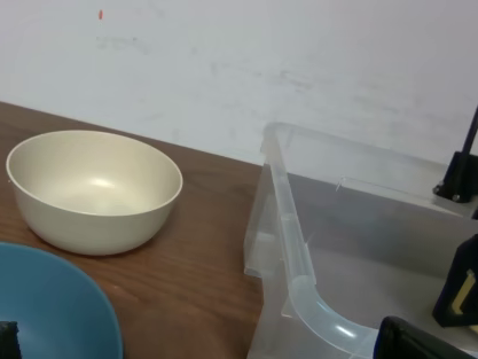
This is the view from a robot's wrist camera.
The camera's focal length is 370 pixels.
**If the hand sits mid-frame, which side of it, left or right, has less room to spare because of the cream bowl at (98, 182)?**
Left

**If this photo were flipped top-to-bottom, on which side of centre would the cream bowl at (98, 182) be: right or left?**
Left

